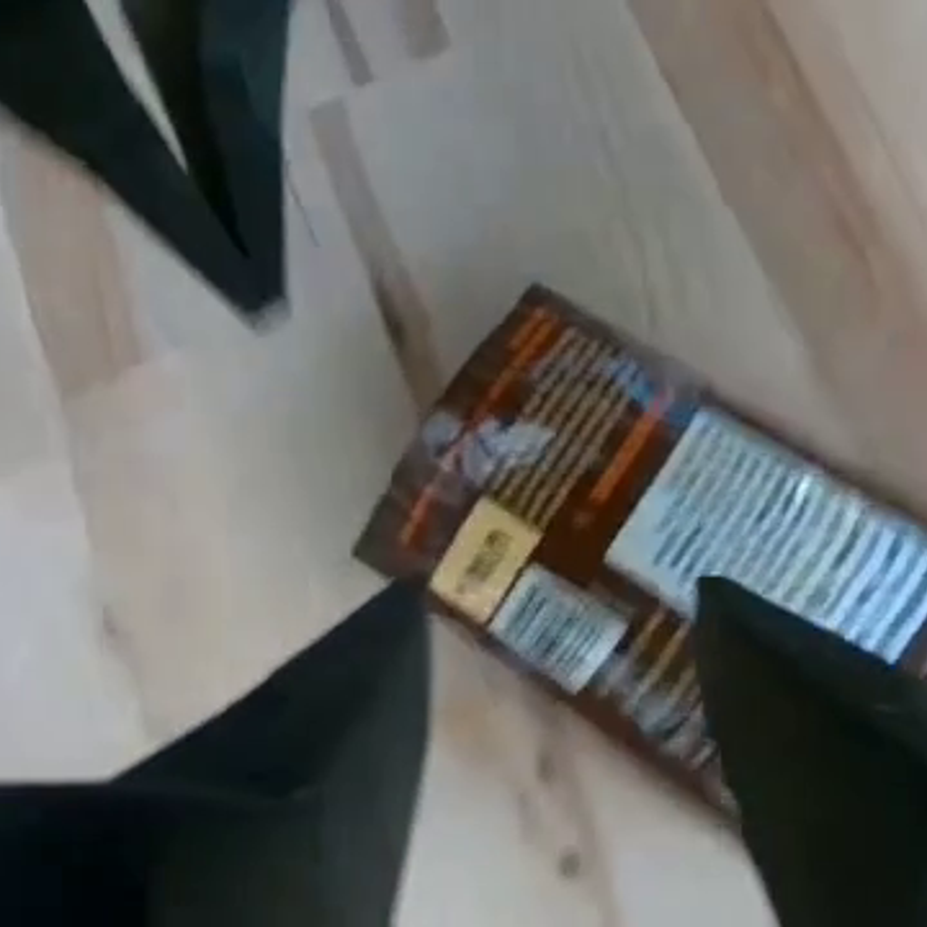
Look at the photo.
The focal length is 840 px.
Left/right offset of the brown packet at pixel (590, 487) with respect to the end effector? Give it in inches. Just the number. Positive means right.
+0.5
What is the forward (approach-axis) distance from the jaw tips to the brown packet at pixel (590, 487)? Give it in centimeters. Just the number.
8.2
